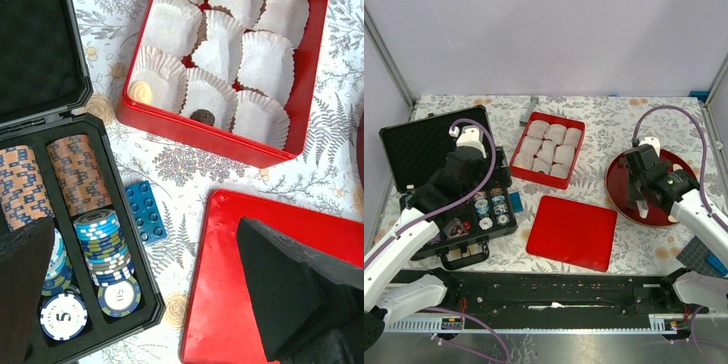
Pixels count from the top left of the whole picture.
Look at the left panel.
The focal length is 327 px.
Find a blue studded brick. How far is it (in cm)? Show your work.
Position in the image: (146, 210)
Opposite edges: (135, 183), (156, 240)
Span in pixels = √((156 − 135)² + (240 − 183)²) = 61 px
Physical span ≈ 6.4 cm
Distance = focal length × physical span / span in pixels = 327 × 6.4 / 61 = 34.3 cm
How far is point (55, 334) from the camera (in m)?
0.28
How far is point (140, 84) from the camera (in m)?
0.37
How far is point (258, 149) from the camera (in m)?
0.34
